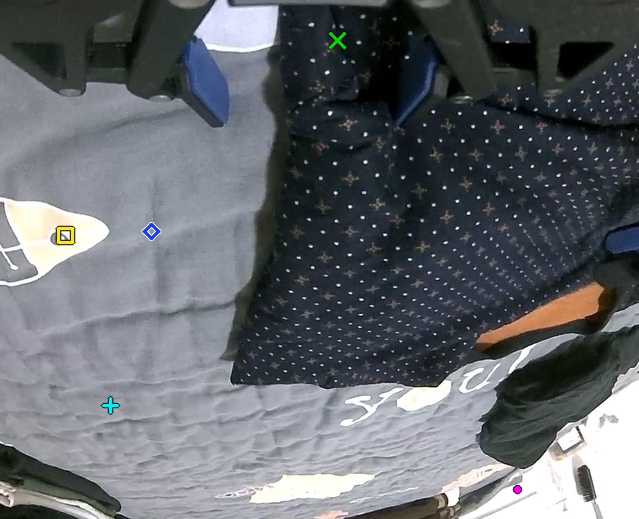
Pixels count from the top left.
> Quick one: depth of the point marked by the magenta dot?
approximately 141.4cm
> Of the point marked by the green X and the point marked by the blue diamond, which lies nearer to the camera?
the point marked by the green X
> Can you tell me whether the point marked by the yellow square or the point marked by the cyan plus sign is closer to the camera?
the point marked by the yellow square
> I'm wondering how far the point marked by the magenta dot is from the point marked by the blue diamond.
approximately 184.0cm
